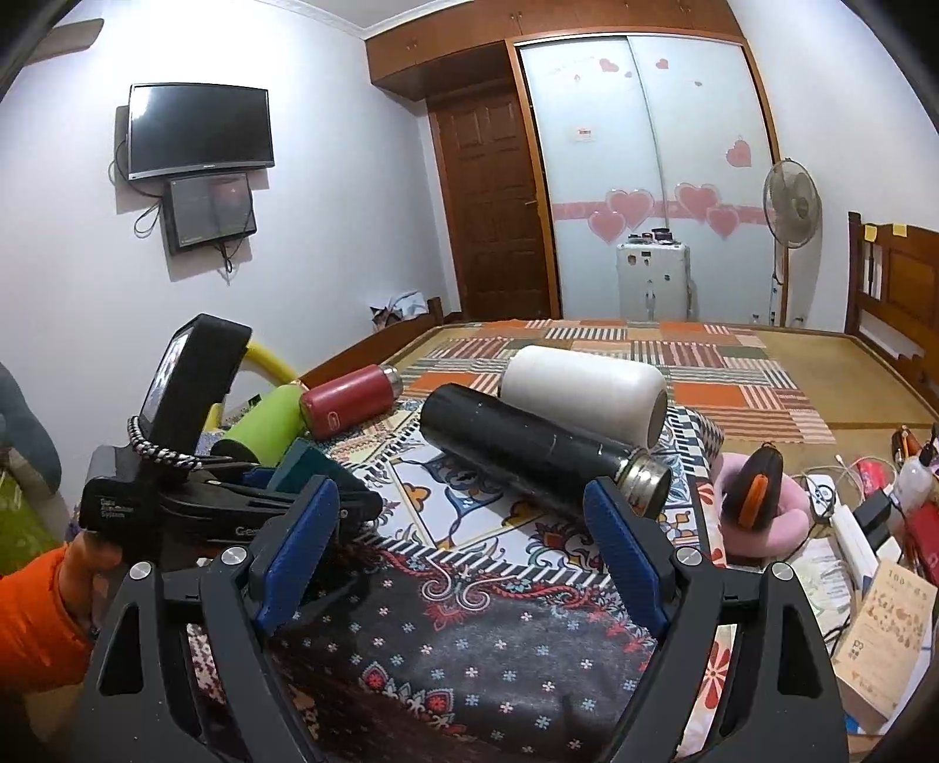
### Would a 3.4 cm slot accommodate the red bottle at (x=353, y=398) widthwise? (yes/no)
no

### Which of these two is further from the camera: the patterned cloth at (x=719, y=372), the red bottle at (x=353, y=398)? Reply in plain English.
Between the patterned cloth at (x=719, y=372) and the red bottle at (x=353, y=398), the more distant from the lens is the patterned cloth.

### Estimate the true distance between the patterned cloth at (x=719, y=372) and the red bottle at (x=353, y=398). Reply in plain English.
Straight-line distance, the patterned cloth at (x=719, y=372) to the red bottle at (x=353, y=398): 882 mm.

